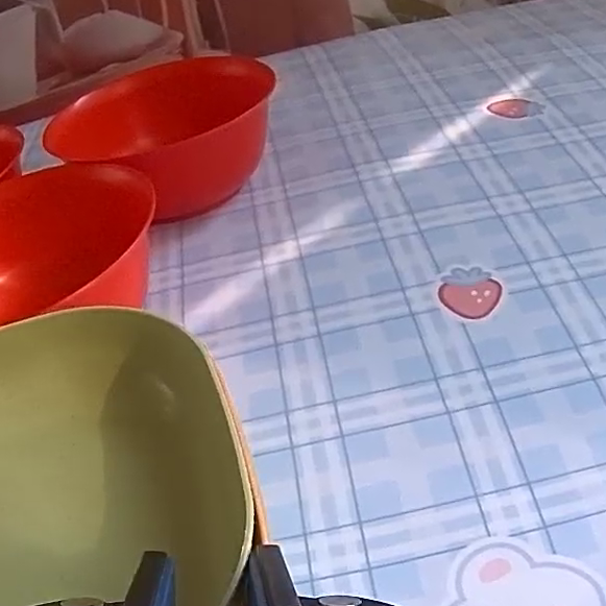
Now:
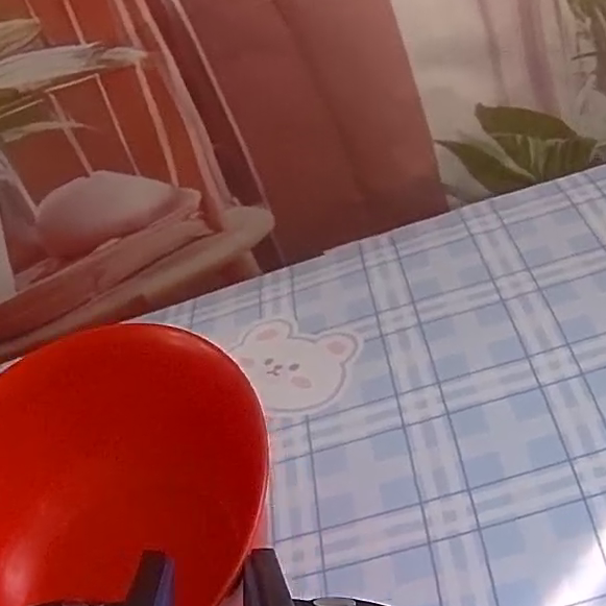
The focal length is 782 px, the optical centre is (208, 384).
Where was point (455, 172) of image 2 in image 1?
hidden
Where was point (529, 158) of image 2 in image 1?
hidden
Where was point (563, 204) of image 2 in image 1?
[434, 26]
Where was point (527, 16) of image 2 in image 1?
out of view
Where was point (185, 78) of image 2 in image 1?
out of view
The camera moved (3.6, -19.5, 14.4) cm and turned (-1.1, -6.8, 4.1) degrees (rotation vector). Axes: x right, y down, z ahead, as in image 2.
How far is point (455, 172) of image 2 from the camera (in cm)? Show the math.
Match in image 1: hidden, so can't triangulate
Depth by eye ≈ 46.5 cm
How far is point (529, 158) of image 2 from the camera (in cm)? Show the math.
Match in image 1: hidden, so can't triangulate
Depth by eye ≈ 45.2 cm
